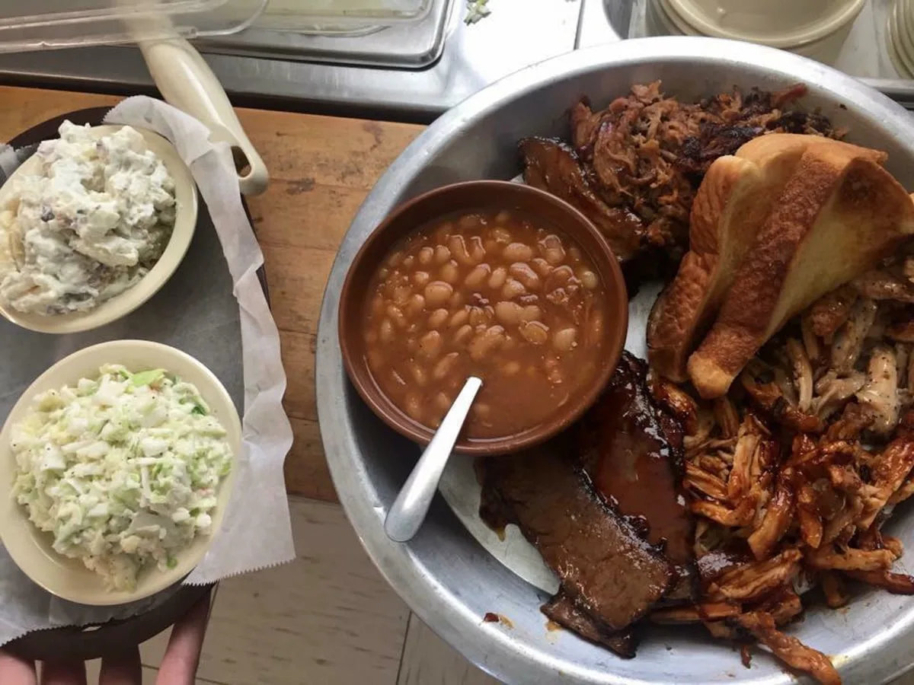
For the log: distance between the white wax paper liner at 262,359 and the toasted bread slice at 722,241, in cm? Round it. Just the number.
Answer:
22
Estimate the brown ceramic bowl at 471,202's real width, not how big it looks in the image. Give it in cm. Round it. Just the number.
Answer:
12
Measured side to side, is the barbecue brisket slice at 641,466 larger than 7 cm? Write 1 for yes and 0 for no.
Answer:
0
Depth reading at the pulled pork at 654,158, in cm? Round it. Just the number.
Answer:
53
